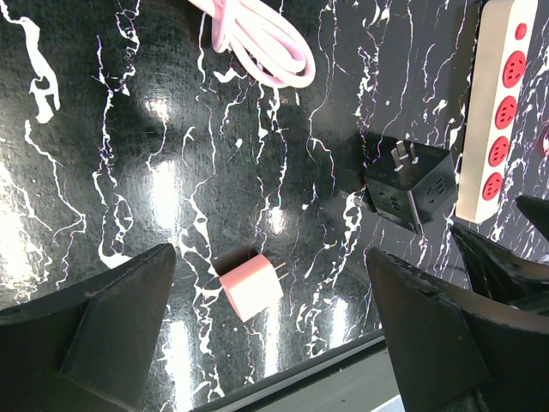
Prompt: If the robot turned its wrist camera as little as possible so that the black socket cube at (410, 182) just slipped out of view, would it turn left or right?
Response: Left

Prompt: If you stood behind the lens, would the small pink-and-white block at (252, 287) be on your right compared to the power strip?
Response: No

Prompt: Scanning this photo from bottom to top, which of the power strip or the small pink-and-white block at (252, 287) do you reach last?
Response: The power strip

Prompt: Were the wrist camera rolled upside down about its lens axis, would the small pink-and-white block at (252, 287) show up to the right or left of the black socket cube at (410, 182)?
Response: Right

